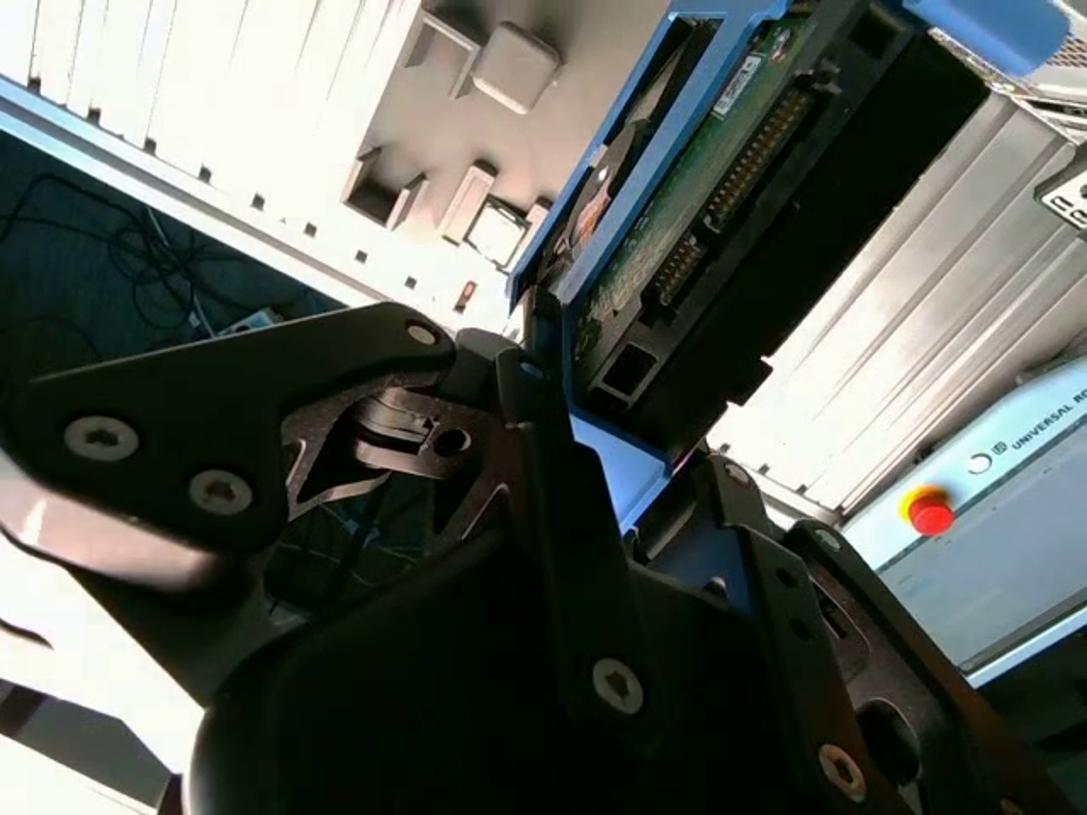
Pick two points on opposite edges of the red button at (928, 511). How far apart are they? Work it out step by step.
True span ≈ 3.0 cm
Edges: (917, 497), (943, 531)
Span in the image = √((943 − 917)² + (531 − 497)²) = 43 px
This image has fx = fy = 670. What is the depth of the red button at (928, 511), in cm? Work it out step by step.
Distance = focal length × true span ÷ span in the image = 670 × 3.0 ÷ 43 = 46.7 cm
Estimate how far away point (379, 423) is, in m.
0.107
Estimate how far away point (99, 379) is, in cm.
7.3
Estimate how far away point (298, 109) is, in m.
0.441
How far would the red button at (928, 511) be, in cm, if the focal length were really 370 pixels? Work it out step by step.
Distance = focal length × true span ÷ span in the image = 370 × 3.0 ÷ 43 = 25.8 cm
